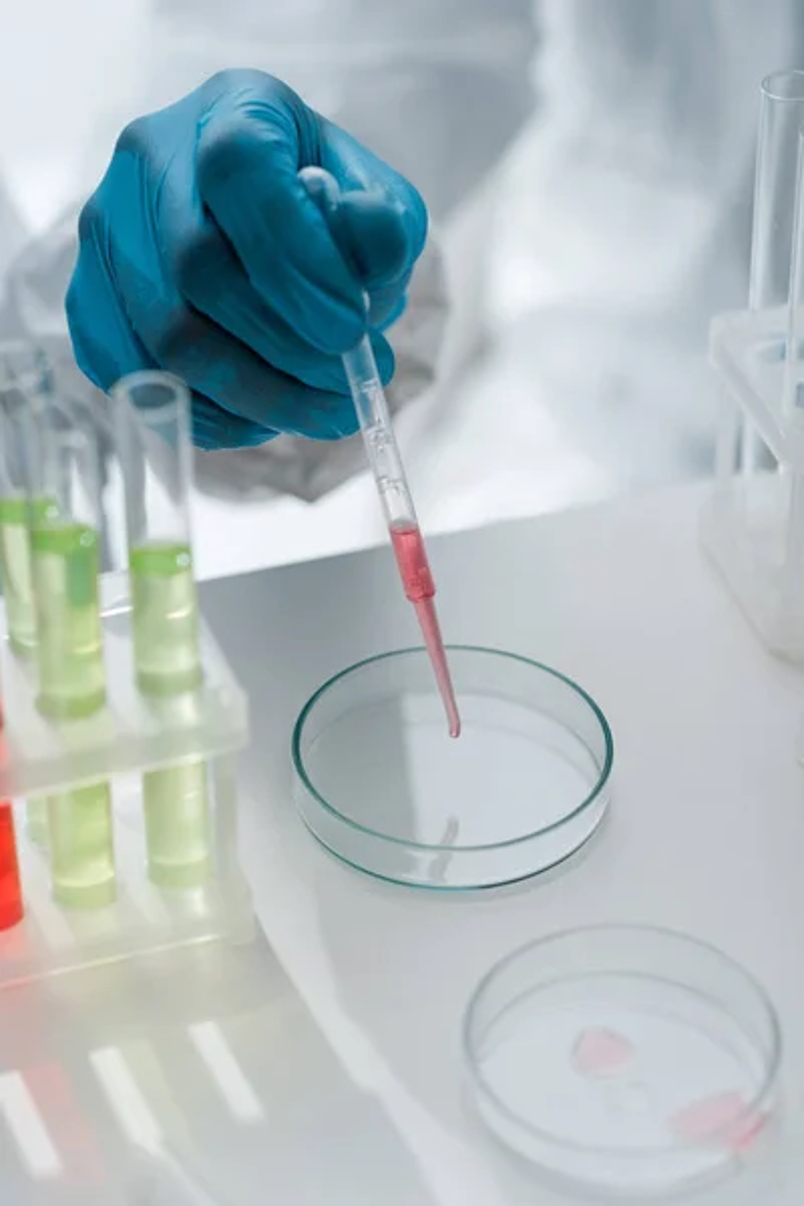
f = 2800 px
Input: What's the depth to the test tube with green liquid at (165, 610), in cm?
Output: ~68.2 cm
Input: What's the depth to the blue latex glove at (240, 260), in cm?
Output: ~78.0 cm
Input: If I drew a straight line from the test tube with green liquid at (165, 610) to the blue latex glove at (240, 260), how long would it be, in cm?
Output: ~13.9 cm
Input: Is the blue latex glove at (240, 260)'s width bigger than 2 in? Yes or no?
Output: Yes
